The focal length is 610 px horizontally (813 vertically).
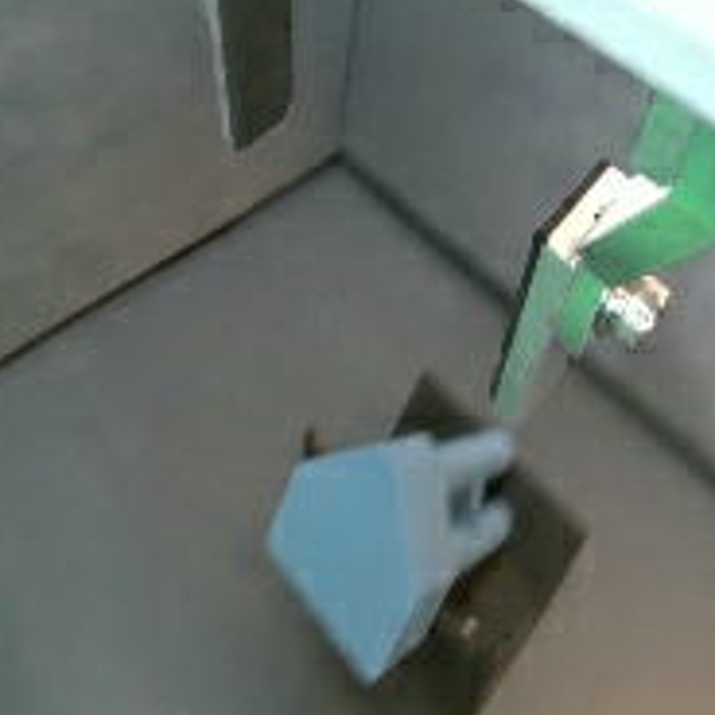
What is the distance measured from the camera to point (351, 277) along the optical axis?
0.488 meters

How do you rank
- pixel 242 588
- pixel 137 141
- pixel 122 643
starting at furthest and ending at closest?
pixel 137 141
pixel 242 588
pixel 122 643

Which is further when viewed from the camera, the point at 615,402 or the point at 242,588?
the point at 615,402

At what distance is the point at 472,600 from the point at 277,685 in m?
0.112

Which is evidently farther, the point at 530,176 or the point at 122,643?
the point at 530,176

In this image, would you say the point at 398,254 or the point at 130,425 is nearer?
the point at 130,425

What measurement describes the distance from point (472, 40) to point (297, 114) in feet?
0.514

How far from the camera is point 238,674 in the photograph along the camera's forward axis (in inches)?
12.41

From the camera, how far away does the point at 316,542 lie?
0.244m

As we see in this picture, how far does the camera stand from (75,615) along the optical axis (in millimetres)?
323

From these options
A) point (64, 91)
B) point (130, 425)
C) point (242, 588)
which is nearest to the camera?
point (242, 588)

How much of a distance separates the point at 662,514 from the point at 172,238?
1.235 feet

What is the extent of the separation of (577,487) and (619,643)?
7.9cm

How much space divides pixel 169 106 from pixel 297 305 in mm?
155

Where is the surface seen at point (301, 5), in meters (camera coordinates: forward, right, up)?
(0.538, -0.050, 0.235)

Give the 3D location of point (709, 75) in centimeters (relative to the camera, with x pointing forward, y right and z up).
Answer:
(6.5, 3.7, 2.2)

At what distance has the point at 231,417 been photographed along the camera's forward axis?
403 millimetres

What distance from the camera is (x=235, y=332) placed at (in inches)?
17.52

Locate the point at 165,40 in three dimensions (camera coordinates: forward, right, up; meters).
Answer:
(0.468, -0.150, 0.186)

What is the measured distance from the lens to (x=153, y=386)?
0.411 meters

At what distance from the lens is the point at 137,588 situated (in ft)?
1.096

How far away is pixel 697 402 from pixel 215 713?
34.0 cm

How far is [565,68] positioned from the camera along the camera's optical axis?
0.480 meters
